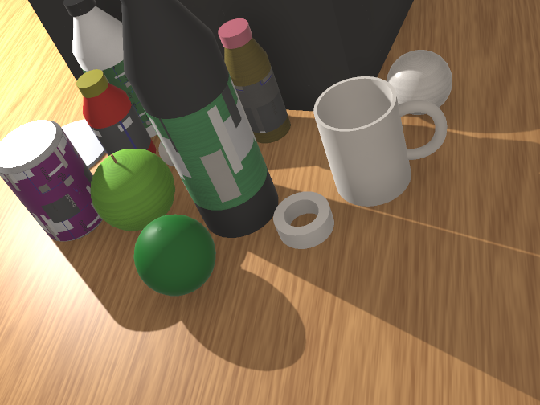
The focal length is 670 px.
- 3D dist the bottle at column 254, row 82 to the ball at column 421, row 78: 0.157 m
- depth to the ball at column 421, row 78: 0.621 m
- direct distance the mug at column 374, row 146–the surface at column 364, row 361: 0.173 m
